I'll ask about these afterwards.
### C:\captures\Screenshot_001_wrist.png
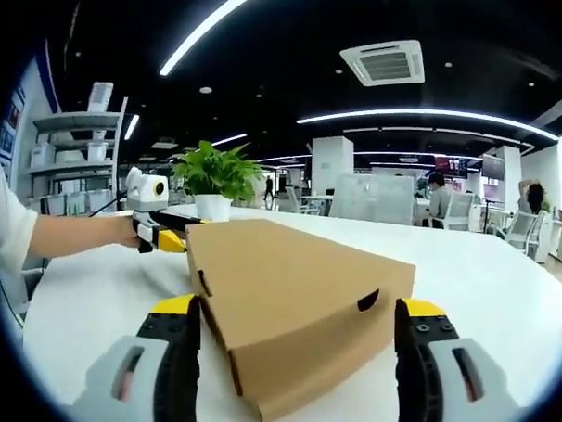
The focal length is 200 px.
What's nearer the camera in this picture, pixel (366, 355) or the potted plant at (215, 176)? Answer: Pixel (366, 355).
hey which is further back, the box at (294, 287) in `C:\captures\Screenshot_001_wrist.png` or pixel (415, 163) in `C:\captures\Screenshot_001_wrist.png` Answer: Pixel (415, 163) in `C:\captures\Screenshot_001_wrist.png`.
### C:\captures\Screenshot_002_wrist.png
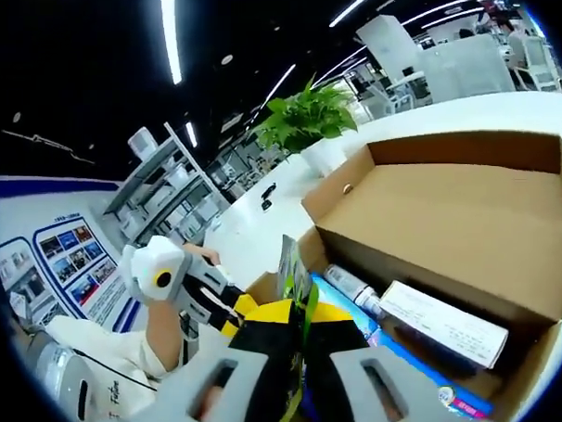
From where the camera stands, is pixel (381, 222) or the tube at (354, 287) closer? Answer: Pixel (381, 222).
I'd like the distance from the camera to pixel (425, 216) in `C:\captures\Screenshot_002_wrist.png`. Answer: Around 0.14 m.
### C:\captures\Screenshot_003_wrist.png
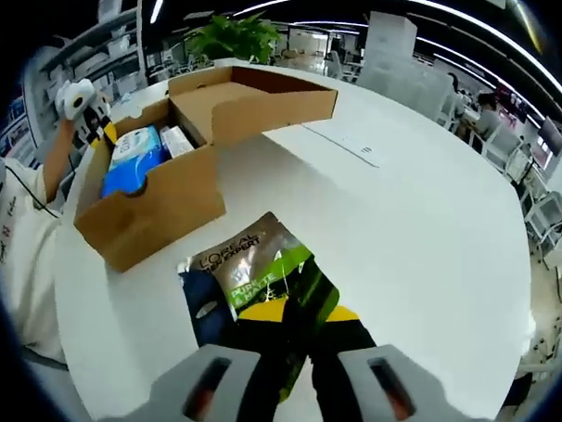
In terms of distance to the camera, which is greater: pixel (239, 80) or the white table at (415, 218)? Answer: Pixel (239, 80).
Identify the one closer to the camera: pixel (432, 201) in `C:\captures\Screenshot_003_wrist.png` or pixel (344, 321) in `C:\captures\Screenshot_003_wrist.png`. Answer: Pixel (344, 321) in `C:\captures\Screenshot_003_wrist.png`.
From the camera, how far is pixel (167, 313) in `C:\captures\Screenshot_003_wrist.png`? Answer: Around 0.14 m.
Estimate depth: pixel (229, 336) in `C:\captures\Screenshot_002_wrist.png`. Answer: Around 0.19 m.
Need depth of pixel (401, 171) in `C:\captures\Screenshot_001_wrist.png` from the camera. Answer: Around 4.79 m.
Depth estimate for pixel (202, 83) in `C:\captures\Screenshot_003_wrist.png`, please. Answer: Around 0.33 m.
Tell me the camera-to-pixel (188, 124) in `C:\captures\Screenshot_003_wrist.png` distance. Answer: Around 0.20 m.
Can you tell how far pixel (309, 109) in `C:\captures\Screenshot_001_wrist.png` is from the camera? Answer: Around 3.56 m.
